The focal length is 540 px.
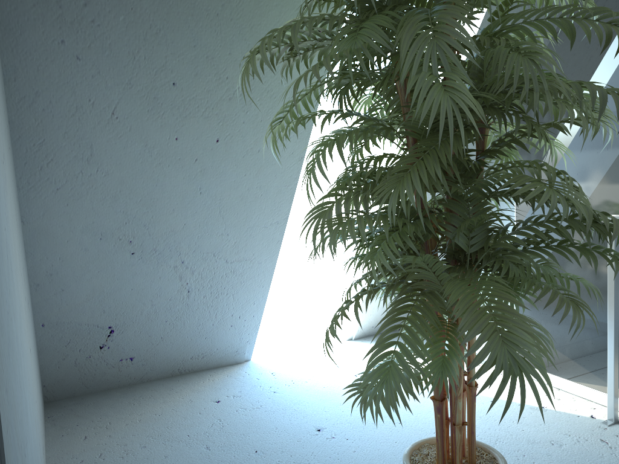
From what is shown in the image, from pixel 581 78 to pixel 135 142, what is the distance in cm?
189

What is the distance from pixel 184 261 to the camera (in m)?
2.47

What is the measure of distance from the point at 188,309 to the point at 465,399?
62.2 inches

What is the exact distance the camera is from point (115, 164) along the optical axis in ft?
6.56

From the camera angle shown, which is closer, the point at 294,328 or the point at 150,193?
the point at 150,193

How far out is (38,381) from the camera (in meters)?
2.19

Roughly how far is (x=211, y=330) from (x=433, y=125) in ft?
6.39

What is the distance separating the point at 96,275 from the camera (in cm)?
231

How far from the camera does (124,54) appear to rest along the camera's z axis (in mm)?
1749

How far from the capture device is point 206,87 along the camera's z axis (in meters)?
1.94

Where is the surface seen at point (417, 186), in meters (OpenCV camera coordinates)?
(0.24, -0.10, 1.18)

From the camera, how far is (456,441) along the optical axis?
1446 mm

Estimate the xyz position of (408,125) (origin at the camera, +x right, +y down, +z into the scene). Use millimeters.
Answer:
(238, -256, 1288)

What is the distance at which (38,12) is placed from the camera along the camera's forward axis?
157 cm

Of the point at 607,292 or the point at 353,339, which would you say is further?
the point at 353,339

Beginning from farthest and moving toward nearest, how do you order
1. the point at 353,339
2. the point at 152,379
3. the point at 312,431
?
the point at 353,339, the point at 152,379, the point at 312,431

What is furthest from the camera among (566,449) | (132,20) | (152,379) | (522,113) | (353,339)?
(353,339)

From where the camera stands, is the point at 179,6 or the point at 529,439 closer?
the point at 179,6

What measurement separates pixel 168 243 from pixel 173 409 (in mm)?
830

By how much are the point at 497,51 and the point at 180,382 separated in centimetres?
244

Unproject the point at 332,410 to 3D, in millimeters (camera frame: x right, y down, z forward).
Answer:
(104, 823, 2468)

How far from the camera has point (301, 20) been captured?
124 centimetres

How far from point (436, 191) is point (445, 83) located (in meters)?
0.40
